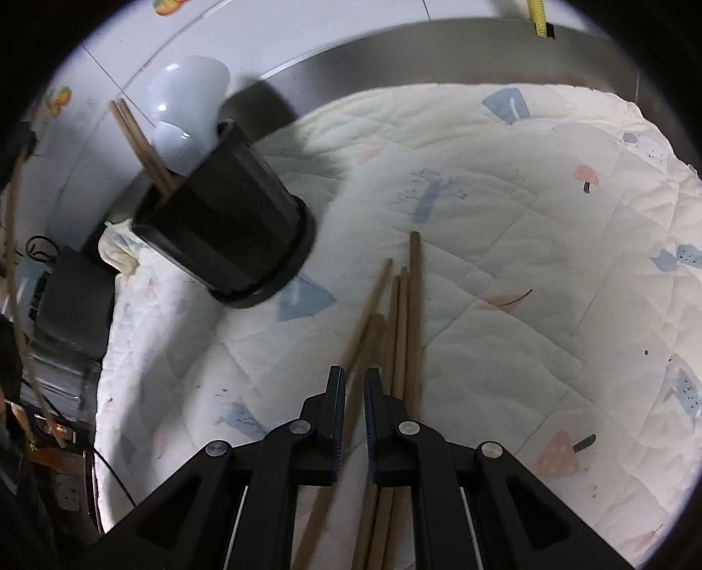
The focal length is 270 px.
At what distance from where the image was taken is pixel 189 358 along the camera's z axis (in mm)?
193

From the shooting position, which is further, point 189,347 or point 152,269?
point 152,269

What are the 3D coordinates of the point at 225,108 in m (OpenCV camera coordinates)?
(-0.137, -0.205, 0.213)

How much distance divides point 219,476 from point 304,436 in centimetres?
2.7

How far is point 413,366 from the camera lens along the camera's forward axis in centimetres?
13.6

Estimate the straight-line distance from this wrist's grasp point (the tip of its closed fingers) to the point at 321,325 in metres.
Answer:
0.048

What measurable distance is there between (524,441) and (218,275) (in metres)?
0.212

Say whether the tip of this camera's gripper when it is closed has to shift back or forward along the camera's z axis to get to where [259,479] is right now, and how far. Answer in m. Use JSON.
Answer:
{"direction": "back", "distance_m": 0.080}

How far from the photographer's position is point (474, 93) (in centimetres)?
18.1

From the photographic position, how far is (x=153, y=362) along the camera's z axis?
207 mm

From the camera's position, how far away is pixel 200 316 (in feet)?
0.685

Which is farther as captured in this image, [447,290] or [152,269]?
[152,269]

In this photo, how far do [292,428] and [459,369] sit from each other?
0.310ft

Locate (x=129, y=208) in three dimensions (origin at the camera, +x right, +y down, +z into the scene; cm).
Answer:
(-33.4, -13.2, 28.2)

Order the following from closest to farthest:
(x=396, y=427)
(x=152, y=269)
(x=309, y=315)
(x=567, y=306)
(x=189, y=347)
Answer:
(x=396, y=427) → (x=567, y=306) → (x=309, y=315) → (x=189, y=347) → (x=152, y=269)

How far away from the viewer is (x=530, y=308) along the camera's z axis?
12.8cm

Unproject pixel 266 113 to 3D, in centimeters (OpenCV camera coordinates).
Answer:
(-9.0, -19.2, 22.1)

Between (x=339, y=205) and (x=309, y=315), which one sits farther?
(x=339, y=205)

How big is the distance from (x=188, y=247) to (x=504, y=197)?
21.7cm

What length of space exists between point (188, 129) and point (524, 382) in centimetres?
27.9

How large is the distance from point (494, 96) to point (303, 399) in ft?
0.995

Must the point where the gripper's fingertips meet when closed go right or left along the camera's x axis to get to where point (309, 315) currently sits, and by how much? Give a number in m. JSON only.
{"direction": "left", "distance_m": 0.029}

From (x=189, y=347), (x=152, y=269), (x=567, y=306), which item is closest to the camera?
(x=567, y=306)

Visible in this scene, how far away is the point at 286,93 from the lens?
0.206 metres

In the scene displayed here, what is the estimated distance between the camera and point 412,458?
2.50 inches

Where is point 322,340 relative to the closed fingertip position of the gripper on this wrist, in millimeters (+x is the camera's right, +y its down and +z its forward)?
(-19, -9, 35)

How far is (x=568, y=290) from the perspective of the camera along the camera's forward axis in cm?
12.2
